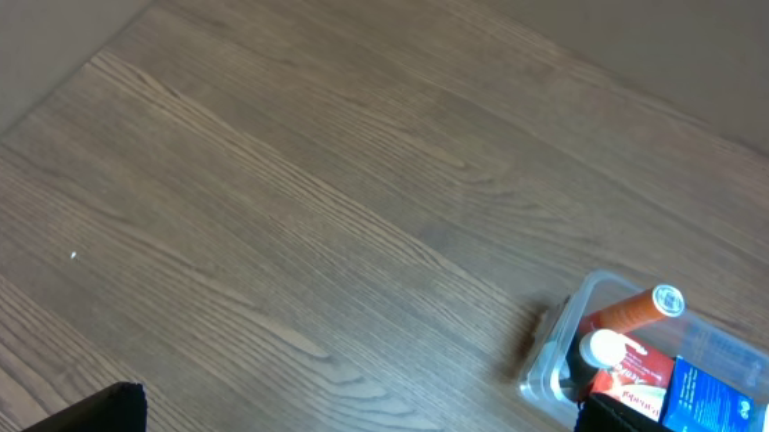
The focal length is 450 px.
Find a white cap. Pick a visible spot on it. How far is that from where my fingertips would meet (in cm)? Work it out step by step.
Where the fingertips would meet: pixel (355, 409), depth ≈ 9.5 cm
White cap: pixel (602, 345), depth ≈ 37.2 cm
Ahead = object depth - fingertip depth = 37.2 - 9.5 = 27.7 cm
Right of the fingertips ≈ 20.2 cm
Down from the fingertips ≈ 4.5 cm
Distance = √(ahead² + right² + down²) = √(27.7² + 20.2² + 4.5²) = 34.6 cm
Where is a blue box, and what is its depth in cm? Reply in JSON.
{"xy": [707, 416], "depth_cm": 43.7}
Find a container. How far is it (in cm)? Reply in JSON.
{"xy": [685, 337], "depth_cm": 42.5}
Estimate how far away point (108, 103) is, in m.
0.545
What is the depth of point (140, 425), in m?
0.095
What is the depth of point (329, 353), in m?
0.465
